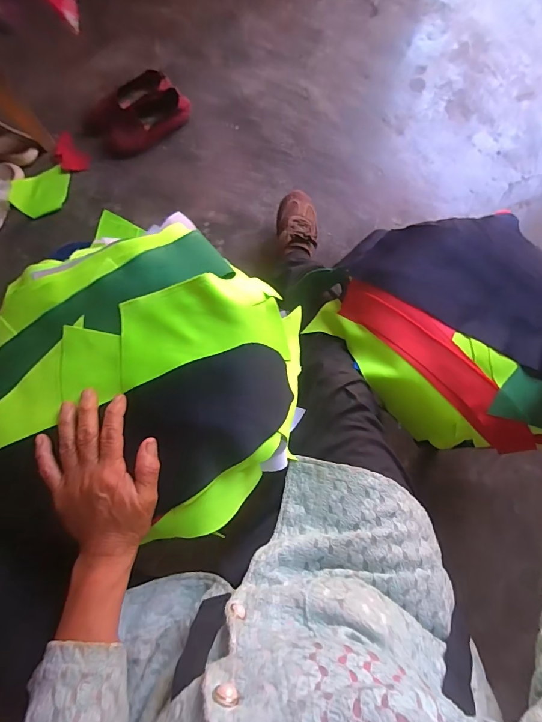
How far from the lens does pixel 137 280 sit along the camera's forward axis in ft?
1.317

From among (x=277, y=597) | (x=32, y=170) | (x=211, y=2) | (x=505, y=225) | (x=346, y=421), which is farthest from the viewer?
(x=211, y=2)

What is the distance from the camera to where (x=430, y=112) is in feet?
3.108

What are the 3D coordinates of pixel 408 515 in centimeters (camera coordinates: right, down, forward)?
(16.4, 18.5, 44.5)

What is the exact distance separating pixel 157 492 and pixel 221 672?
160mm

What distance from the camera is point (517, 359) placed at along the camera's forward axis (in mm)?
516

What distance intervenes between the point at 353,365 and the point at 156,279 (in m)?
0.306

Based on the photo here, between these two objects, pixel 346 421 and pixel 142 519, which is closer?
pixel 142 519

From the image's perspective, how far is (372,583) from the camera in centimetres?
39.1

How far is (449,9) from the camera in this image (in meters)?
0.985

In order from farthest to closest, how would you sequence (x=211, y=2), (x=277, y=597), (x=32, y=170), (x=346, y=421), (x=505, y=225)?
1. (x=211, y=2)
2. (x=32, y=170)
3. (x=505, y=225)
4. (x=346, y=421)
5. (x=277, y=597)

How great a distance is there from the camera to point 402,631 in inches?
13.46

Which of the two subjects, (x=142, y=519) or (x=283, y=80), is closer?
(x=142, y=519)

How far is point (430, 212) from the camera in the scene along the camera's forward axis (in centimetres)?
90.3

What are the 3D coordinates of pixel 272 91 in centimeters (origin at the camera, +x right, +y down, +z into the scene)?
(0.4, -67.9, 93.9)

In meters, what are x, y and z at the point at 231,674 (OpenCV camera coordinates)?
(-0.028, 0.221, 0.263)

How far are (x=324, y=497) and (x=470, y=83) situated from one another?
43.61 inches

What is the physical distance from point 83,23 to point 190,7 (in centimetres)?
28.7

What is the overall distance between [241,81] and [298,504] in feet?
3.274

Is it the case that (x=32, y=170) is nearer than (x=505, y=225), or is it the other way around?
(x=505, y=225)

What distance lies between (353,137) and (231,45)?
1.286ft

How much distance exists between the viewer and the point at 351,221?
90.9 cm

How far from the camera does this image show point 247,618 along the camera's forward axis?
343mm
